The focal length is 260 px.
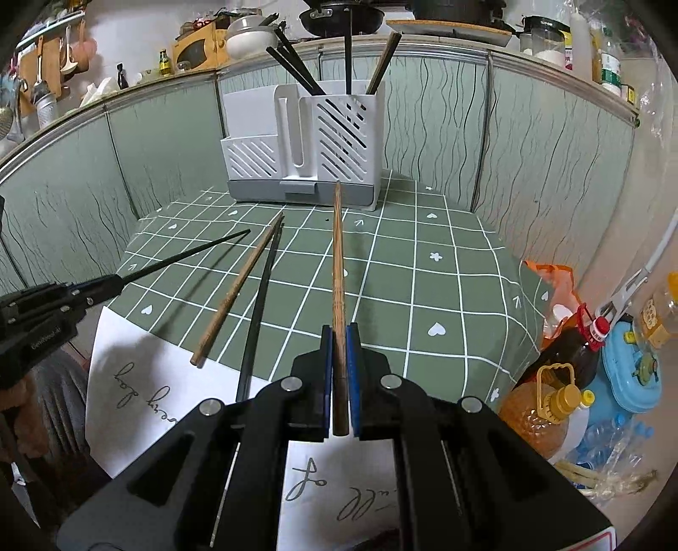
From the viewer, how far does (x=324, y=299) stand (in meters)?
0.236

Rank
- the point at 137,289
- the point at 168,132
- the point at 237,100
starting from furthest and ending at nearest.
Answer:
the point at 168,132 > the point at 237,100 > the point at 137,289

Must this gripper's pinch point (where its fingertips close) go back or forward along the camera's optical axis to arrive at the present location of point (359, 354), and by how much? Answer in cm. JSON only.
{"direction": "back", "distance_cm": 3.2}

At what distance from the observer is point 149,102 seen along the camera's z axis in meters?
0.524

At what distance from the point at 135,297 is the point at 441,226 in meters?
0.400

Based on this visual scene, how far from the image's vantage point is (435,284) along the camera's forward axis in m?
0.245

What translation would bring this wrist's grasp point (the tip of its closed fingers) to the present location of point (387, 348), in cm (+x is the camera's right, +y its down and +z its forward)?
(3.9, 2.4, 6.5)

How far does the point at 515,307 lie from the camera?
0.709 feet

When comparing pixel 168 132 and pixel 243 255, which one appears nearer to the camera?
pixel 243 255

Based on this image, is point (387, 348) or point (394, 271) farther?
point (394, 271)

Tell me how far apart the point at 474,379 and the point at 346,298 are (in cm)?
13.2

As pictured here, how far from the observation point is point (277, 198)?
1.234ft

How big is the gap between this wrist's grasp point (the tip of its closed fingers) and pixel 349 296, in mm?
109

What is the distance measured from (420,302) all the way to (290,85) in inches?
13.78

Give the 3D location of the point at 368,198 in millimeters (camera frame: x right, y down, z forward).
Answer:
(44, -99, 345)

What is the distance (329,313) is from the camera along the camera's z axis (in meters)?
0.223

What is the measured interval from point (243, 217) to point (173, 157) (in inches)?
24.55

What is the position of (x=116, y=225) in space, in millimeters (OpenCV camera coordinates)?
(-678, -140, 580)

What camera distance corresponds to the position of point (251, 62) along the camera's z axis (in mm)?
614

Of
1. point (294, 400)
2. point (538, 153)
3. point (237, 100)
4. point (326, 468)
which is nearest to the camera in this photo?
point (294, 400)

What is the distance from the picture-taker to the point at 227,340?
0.204 meters

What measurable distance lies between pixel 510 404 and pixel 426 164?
0.589m

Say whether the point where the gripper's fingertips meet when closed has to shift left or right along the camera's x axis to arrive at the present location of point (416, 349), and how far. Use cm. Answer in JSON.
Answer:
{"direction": "right", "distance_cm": 6.2}

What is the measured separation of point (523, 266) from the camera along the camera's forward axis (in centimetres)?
26.1

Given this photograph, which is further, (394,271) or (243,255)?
(243,255)

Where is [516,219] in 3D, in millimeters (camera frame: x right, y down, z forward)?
(477, -135, 562)

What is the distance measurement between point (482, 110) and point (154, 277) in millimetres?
715
